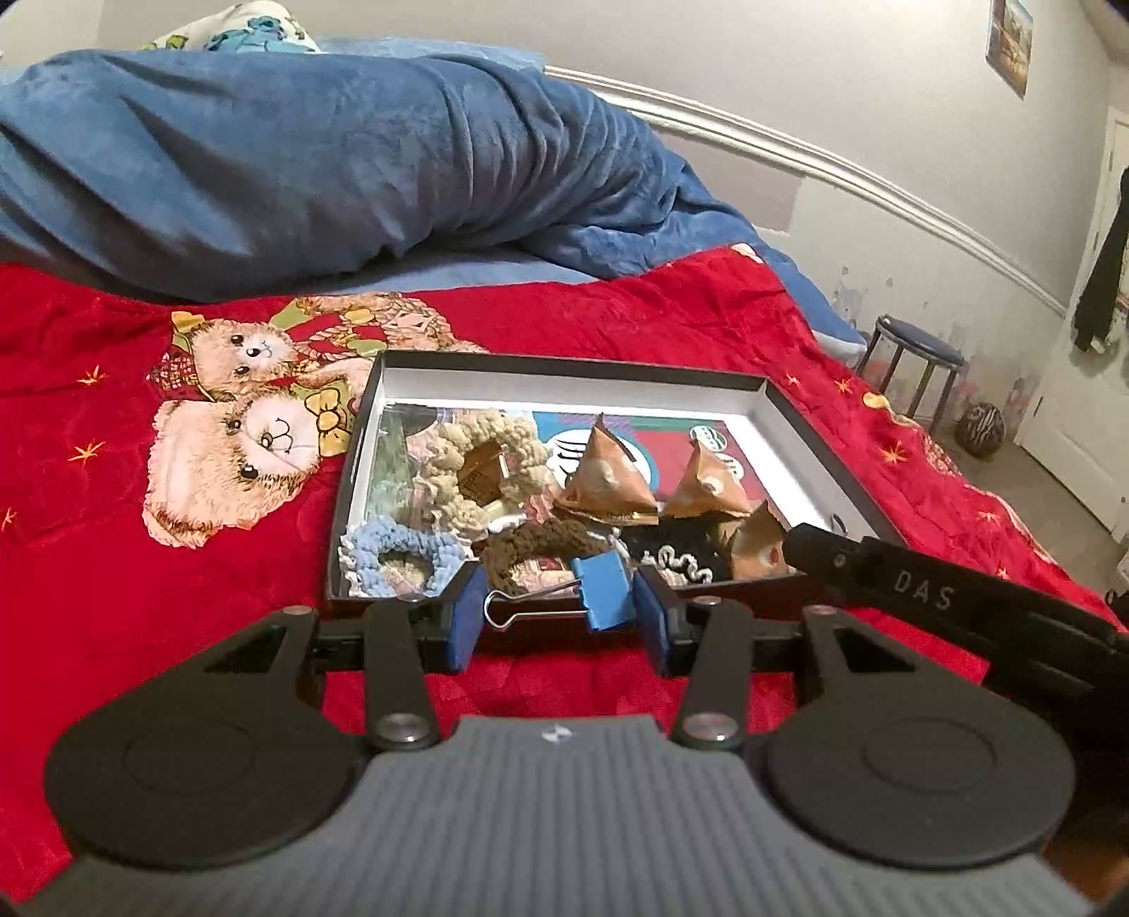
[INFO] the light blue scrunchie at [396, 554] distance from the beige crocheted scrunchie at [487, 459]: 7 cm
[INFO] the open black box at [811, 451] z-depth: 37 cm
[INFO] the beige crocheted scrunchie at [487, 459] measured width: 6 cm
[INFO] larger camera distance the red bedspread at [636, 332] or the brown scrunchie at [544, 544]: the red bedspread
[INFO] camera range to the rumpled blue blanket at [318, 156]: 44 cm
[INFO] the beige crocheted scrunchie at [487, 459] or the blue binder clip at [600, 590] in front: the blue binder clip
